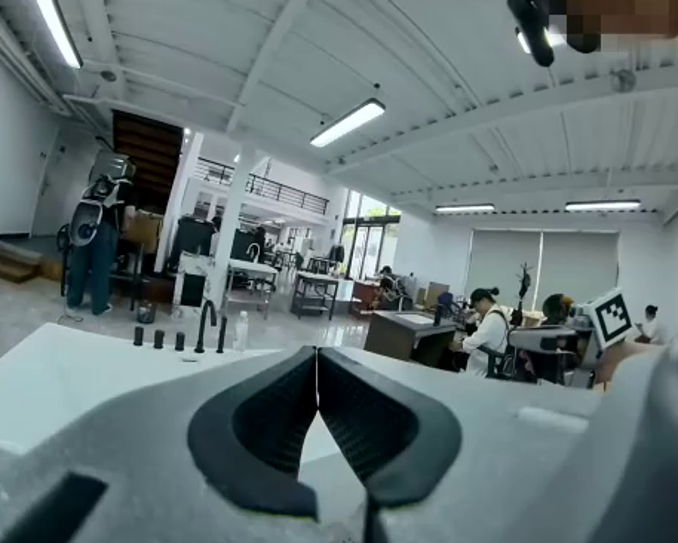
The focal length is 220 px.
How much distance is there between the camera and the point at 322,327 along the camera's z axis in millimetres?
3532

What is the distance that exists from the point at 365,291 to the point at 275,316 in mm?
1762

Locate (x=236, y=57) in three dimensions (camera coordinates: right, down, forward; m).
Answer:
(-0.904, -1.963, 1.350)

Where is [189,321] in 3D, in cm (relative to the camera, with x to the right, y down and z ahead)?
(-177.4, 65.1, 233.9)

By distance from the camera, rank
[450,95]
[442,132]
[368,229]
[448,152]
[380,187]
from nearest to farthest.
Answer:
[450,95] → [442,132] → [448,152] → [380,187] → [368,229]

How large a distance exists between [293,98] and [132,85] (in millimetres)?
2198

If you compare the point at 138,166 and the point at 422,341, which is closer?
the point at 422,341

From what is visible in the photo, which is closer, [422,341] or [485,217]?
[422,341]

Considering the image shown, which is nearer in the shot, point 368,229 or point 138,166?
point 138,166

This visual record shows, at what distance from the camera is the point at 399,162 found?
3.14m

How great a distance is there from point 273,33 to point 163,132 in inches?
105.12

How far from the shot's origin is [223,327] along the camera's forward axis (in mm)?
1025

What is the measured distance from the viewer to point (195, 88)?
153.4 cm

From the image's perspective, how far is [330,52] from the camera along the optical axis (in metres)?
1.31

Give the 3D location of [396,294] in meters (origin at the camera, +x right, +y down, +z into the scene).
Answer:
(0.987, 0.401, 3.824)

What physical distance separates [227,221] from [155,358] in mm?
2454

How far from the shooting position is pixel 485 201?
3.79 meters

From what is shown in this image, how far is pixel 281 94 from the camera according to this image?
1906 millimetres

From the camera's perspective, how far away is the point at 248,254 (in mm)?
3259

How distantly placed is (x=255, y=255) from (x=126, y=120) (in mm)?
3000

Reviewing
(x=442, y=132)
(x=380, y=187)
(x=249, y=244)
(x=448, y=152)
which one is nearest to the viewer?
(x=442, y=132)

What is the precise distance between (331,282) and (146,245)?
2903 millimetres

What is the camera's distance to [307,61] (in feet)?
4.70
